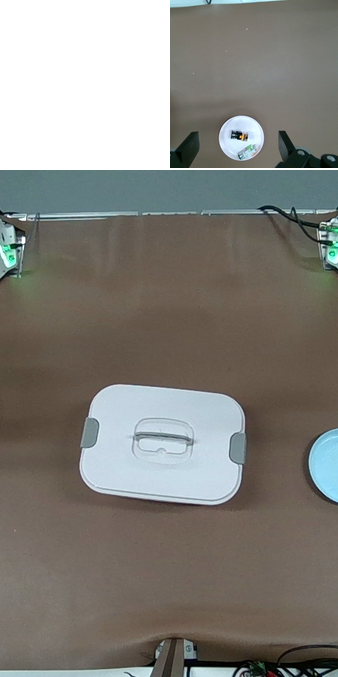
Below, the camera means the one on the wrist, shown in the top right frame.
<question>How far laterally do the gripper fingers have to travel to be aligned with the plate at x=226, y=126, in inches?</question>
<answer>left: 2.9 inches</answer>
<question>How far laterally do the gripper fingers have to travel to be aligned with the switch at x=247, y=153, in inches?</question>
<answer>right: 0.6 inches</answer>
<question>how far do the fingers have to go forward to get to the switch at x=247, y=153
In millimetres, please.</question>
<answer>around 344 millimetres</answer>
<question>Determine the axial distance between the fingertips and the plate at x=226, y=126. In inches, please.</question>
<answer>around 15.1 inches</answer>
